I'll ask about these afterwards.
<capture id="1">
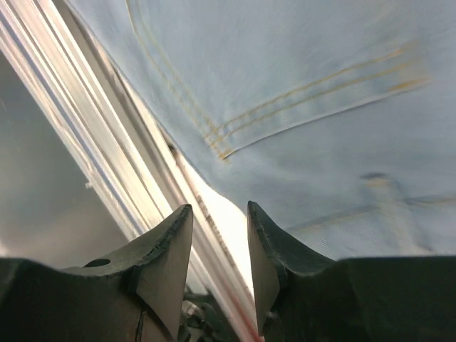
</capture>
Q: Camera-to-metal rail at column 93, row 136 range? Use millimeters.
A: By my estimate, the metal rail at column 93, row 136 is 259 mm from the camera.
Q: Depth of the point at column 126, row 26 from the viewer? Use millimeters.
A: The camera depth at the point at column 126, row 26 is 179 mm.
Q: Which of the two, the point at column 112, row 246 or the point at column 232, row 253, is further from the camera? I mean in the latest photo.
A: Of the point at column 112, row 246 and the point at column 232, row 253, the one farther from the camera is the point at column 112, row 246.
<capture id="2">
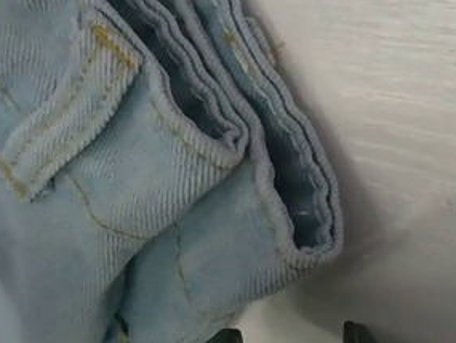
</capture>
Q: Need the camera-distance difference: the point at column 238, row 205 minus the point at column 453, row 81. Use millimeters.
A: Taking the point at column 453, row 81 as the reference, the point at column 238, row 205 is farther away by 28 mm.
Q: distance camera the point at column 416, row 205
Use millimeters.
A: The point at column 416, row 205 is at a depth of 124 mm.
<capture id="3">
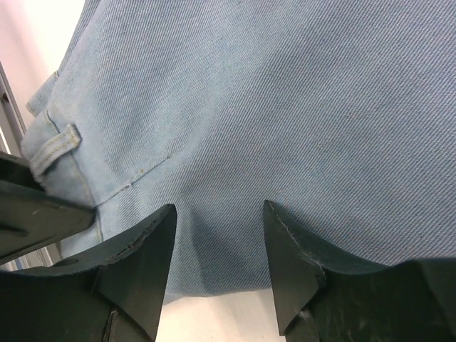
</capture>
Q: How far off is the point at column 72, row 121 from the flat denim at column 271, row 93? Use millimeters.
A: The point at column 72, row 121 lies at a distance from the flat denim at column 271, row 93 of about 136 mm.
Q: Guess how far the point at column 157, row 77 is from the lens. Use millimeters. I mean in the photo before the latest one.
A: The depth of the point at column 157, row 77 is 135 mm.
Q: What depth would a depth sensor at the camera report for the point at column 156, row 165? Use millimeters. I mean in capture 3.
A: The distance from the camera to the point at column 156, row 165 comes out to 164 mm.
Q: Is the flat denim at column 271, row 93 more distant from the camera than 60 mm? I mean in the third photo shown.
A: yes
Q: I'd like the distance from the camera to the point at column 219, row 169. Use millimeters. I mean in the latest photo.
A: The point at column 219, row 169 lies at roughly 143 mm from the camera.
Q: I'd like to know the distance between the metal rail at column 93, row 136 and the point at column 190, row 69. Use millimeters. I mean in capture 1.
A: The estimated distance from the point at column 190, row 69 to the metal rail at column 93, row 136 is 136 mm.
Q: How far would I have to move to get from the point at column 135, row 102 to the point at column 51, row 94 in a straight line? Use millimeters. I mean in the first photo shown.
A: Taking depth into account, the point at column 135, row 102 and the point at column 51, row 94 are 99 mm apart.
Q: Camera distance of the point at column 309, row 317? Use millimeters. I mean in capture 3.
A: The distance from the camera to the point at column 309, row 317 is 66 mm.
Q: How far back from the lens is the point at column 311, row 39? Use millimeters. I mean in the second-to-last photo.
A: From the lens, the point at column 311, row 39 is about 133 mm away.
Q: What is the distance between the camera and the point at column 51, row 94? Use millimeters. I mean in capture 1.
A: The camera sees the point at column 51, row 94 at a depth of 253 mm.
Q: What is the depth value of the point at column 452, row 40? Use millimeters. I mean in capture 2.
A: The camera is separated from the point at column 452, row 40 by 112 mm.
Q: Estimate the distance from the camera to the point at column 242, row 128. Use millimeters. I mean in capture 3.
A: Relative to the camera, the point at column 242, row 128 sits at a depth of 134 mm.
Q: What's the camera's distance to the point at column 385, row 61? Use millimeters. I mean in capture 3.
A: Seen from the camera, the point at column 385, row 61 lies at a depth of 111 mm.
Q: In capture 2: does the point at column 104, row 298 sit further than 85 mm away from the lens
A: yes
